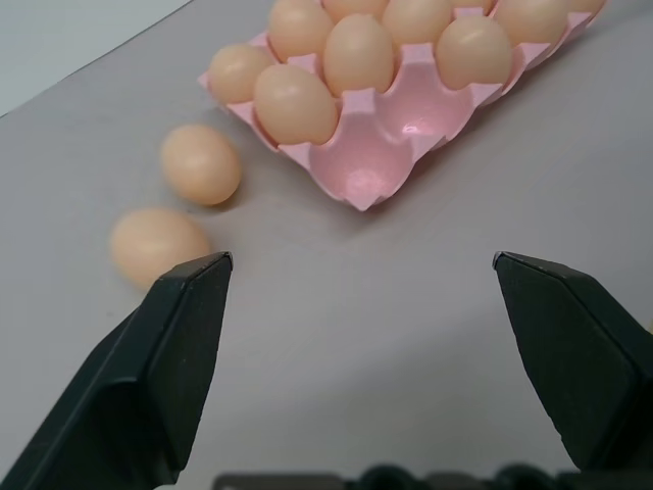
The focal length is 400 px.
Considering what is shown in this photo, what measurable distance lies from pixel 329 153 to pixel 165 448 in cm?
16.7

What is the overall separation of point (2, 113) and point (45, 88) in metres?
0.034

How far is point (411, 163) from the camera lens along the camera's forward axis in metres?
0.189

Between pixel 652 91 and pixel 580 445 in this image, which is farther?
pixel 652 91

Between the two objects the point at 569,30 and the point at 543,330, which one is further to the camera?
the point at 569,30

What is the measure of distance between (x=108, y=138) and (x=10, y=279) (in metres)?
0.102

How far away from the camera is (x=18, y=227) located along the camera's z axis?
8.88 inches

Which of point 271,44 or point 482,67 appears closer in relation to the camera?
point 482,67

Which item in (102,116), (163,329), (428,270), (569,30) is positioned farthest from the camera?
(102,116)

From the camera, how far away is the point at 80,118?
26.8 centimetres

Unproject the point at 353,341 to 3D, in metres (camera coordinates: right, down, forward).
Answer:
(0.012, 0.042, 0.178)

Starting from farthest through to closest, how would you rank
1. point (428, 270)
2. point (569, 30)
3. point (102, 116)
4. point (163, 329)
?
point (102, 116) → point (569, 30) → point (428, 270) → point (163, 329)

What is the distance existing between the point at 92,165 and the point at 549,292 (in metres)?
0.257

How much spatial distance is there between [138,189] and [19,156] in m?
0.095

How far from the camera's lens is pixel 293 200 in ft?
0.722

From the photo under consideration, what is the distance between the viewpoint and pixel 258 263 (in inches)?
7.95

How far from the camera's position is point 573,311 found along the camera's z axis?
2.84 inches

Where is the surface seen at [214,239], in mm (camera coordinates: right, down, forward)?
(-59, -4, 211)

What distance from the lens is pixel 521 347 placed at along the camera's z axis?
90mm

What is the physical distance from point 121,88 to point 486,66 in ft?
0.789

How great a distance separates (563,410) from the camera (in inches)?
2.93

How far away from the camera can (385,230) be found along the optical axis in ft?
0.675

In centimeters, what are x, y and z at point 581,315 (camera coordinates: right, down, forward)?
(4.5, 1.2, 7.0)
